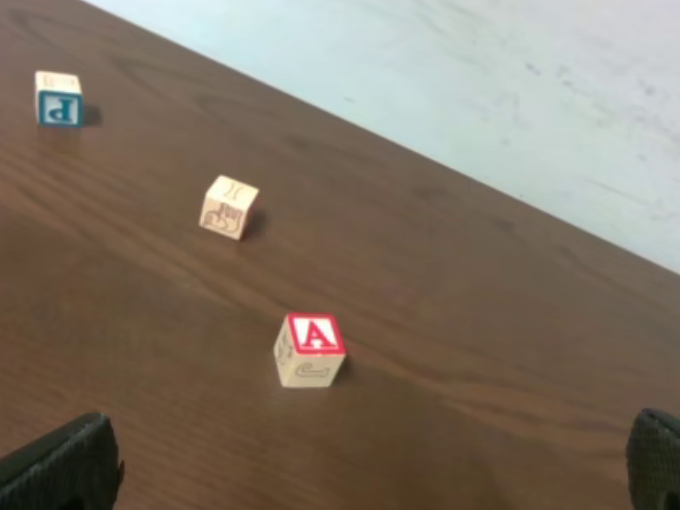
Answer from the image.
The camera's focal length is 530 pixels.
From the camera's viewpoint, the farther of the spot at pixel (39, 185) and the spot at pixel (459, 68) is the spot at pixel (459, 68).
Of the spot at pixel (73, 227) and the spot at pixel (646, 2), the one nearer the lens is the spot at pixel (73, 227).
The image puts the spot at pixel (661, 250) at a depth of 61.1 centimetres.
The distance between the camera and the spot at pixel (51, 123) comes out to 41.3 centimetres.
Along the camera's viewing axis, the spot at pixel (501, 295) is 44.2 centimetres out.
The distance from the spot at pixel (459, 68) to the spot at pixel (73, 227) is 42.0 centimetres.
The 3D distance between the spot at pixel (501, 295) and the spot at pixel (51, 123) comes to 38.5 centimetres.
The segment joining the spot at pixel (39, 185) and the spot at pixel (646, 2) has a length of 55.7 centimetres.
